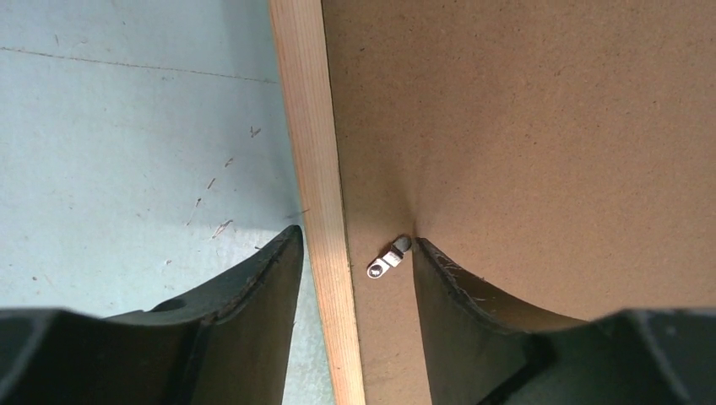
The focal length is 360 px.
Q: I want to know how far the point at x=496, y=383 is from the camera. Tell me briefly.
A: The point at x=496, y=383 appears at a camera distance of 6 centimeters.
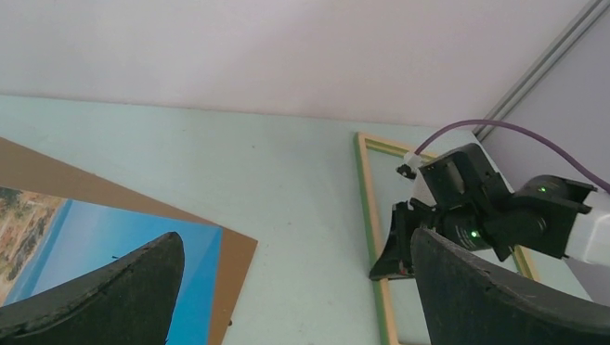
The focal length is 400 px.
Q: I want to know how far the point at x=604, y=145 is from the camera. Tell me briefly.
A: The point at x=604, y=145 appears at a camera distance of 80 centimeters.
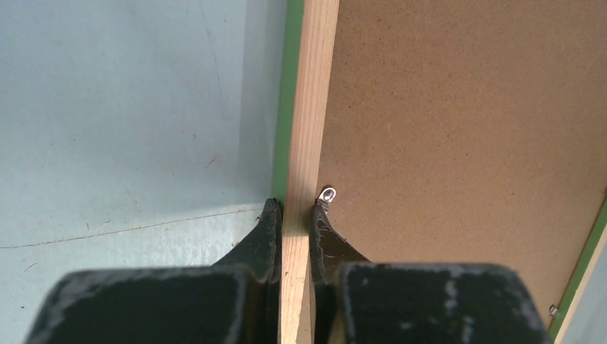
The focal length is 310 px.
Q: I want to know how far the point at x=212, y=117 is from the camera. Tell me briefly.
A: The point at x=212, y=117 appears at a camera distance of 13 centimeters.
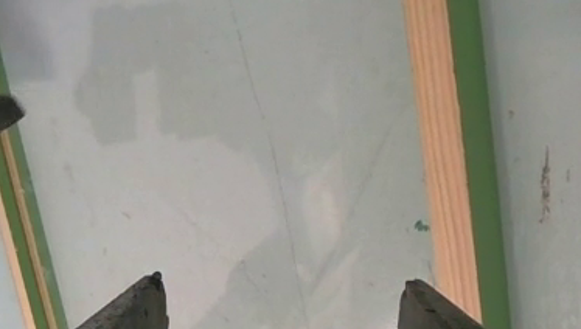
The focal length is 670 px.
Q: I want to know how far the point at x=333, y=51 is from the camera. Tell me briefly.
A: The point at x=333, y=51 appears at a camera distance of 25 centimeters.
